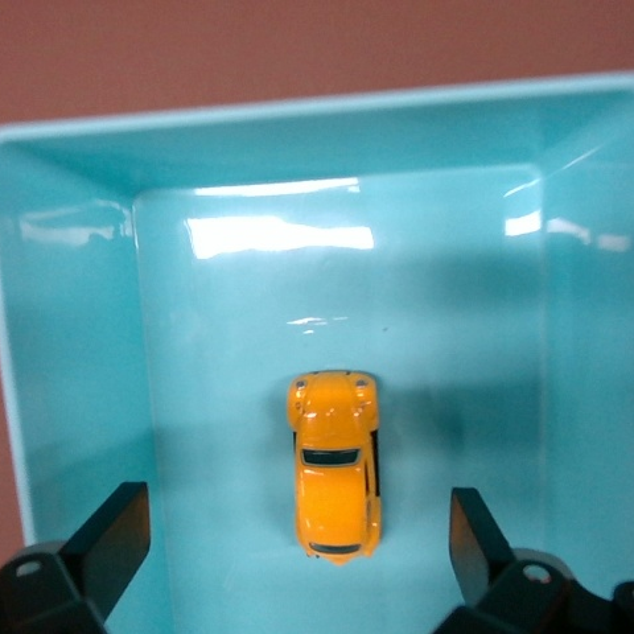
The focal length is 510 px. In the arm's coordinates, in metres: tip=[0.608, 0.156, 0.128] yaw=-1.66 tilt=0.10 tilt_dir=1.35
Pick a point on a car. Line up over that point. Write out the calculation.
Car: at (333, 406)
Going straight down, the gripper lands at: (330, 434)
Offset right in the picture ≈ 0.001 m
Offset up in the picture ≈ 0.013 m
Picture right, in the arm's axes = (cos(yaw), sin(yaw)) = (cos(-1.66), sin(-1.66)) = (-0.089, -0.996)
Picture up, in the arm's axes = (-sin(yaw), cos(yaw)) = (0.996, -0.089)
Move = offset right × picture right + offset up × picture up = 0.001 × (-0.089, -0.996) + 0.013 × (0.996, -0.089) = (0.013, -0.002) m
Goal = tip + move = (0.608, 0.156) + (0.013, -0.002) = (0.621, 0.154) m
Length of the move = √(0.013² + (-0.002)²) = 0.013 m
Lined up before the move (within 0.02 m)? 0.013 < 0.02, so yes
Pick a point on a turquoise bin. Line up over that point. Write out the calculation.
Turquoise bin: at (462, 243)
Going straight down, the gripper lands at: (330, 434)
Offset right in the picture ≈ 0.069 m
Offset up in the picture ≈ 0.094 m
Picture right, in the arm's axes = (cos(yaw), sin(yaw)) = (cos(-1.66), sin(-1.66)) = (-0.089, -0.996)
Picture up, in the arm's axes = (-sin(yaw), cos(yaw)) = (0.996, -0.089)
Move = offset right × picture right + offset up × picture up = 0.069 × (-0.089, -0.996) + 0.094 × (0.996, -0.089) = (0.087, -0.077) m
Goal = tip + move = (0.608, 0.156) + (0.087, -0.077) = (0.695, 0.079) m
Length of the move = √(0.087² + (-0.077)²) = 0.116 m
Lined up before the move (within 0.02 m)? 0.116 ≥ 0.02, so no
